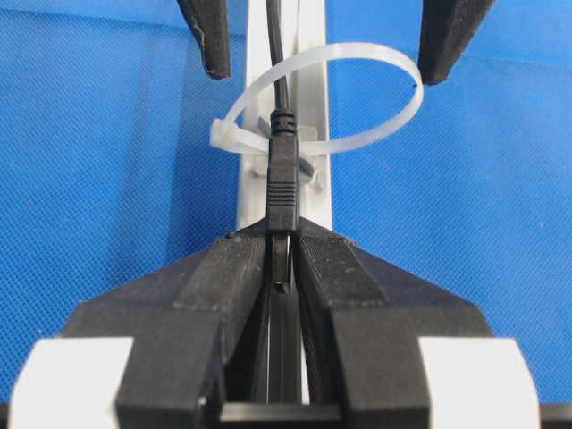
Is the spot at (86, 276) nearer to the camera than the spot at (341, 104), or the other way round?
Answer: the spot at (86, 276)
Is the spot at (413, 366) nearer to the camera than the spot at (431, 261), or the other way round?
Answer: the spot at (413, 366)
Is the spot at (63, 27) nearer to the camera than the spot at (51, 183), or the other way round?
Answer: the spot at (51, 183)
What distance is the spot at (65, 288) from the camera at? (Unit: metres)
Answer: 0.180 m
